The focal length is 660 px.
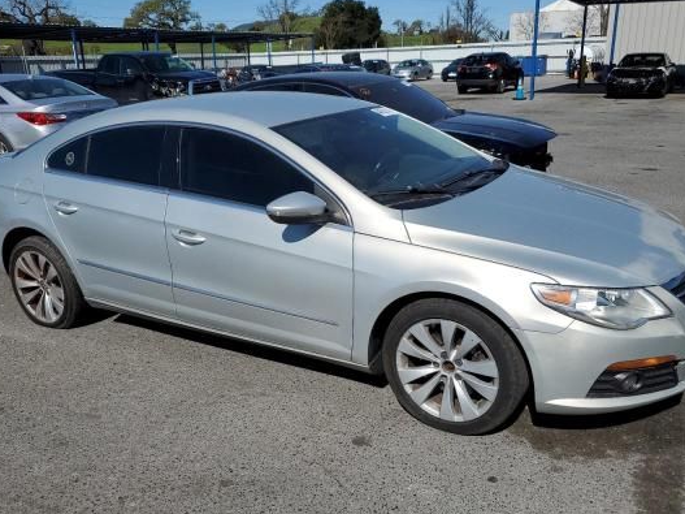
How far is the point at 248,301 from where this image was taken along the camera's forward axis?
360 cm

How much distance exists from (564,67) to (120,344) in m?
47.6

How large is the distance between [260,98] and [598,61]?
139 feet

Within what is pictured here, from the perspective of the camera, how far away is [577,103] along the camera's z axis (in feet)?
75.2

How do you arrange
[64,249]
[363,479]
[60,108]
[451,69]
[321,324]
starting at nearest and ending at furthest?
[363,479] → [321,324] → [64,249] → [60,108] → [451,69]

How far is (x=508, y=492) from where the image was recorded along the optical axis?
108 inches

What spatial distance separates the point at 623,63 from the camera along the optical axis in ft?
79.6

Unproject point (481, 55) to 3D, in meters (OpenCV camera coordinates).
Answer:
(6.01, -8.70, 28.38)

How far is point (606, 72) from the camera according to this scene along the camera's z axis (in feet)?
102

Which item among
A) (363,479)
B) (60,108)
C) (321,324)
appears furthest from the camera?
(60,108)

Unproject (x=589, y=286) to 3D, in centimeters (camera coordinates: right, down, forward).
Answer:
(107, 13, 281)

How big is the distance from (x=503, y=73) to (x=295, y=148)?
26.3m

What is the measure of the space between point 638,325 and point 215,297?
7.21 ft

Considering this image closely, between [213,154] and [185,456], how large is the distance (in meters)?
1.66

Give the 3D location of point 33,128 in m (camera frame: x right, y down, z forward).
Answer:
(-4.42, -1.84, 9.54)

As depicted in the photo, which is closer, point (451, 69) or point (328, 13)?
point (451, 69)

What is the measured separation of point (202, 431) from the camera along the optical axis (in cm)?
330

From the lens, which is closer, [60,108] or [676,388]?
[676,388]

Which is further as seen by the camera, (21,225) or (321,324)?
(21,225)

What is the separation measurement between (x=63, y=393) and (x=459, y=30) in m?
78.1

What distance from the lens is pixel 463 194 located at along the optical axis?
11.7ft

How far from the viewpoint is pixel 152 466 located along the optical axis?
9.92 feet

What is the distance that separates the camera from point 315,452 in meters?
3.09
